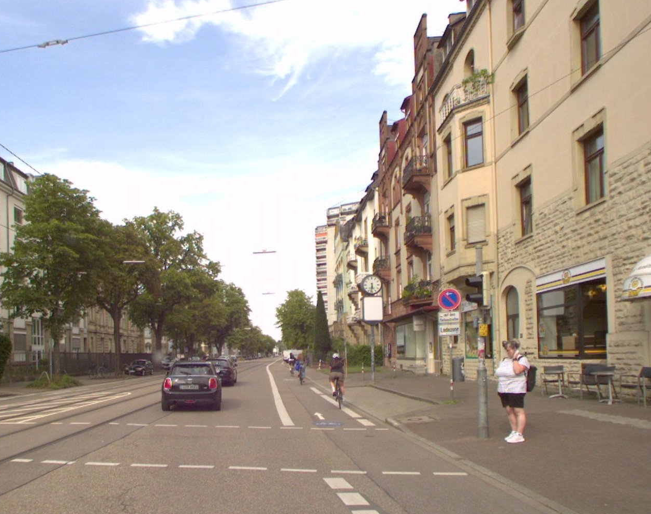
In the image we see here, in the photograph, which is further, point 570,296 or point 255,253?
point 255,253

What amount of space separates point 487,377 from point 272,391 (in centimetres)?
1356

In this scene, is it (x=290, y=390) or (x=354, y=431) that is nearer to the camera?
(x=354, y=431)

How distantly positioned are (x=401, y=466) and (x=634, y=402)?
7936 millimetres

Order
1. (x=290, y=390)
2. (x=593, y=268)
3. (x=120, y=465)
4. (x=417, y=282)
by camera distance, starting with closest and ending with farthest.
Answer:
(x=120, y=465) < (x=593, y=268) < (x=290, y=390) < (x=417, y=282)

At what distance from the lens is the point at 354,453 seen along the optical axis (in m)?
7.66

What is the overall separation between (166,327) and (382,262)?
30523 mm

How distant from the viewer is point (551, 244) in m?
17.3

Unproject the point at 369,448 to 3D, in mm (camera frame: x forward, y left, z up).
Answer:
(8081, -700, -3102)

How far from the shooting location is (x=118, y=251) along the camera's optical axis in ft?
125

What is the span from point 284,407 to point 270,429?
15.2 ft

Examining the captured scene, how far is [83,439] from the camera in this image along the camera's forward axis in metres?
8.24

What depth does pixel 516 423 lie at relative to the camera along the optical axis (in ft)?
28.5

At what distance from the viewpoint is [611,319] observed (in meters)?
14.1

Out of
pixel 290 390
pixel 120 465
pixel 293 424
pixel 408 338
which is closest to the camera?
pixel 120 465

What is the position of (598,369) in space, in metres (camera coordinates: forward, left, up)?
(13.62, -6.70, -2.89)

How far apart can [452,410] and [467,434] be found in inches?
114

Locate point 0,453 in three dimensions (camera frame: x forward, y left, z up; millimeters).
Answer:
(6806, 5114, -2990)

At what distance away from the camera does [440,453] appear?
25.5ft

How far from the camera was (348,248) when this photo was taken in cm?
6906

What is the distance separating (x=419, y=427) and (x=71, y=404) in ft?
37.3

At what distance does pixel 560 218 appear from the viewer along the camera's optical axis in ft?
55.5

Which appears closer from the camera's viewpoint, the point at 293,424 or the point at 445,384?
the point at 293,424
